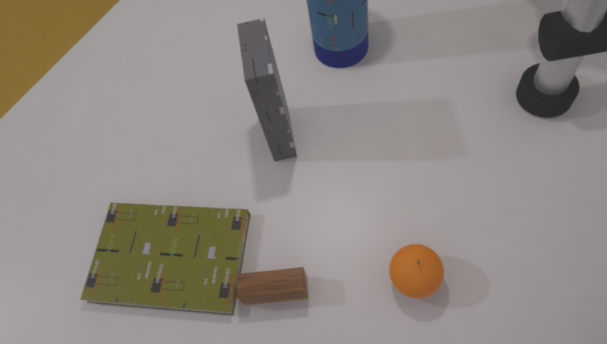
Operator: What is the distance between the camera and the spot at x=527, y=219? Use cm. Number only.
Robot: 63.2
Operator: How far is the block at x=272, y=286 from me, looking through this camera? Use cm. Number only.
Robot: 59.2
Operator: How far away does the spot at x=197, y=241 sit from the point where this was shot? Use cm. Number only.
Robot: 65.6
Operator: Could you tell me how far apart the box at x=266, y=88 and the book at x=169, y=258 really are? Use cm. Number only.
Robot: 26.0
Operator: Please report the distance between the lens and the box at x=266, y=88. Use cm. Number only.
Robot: 57.4
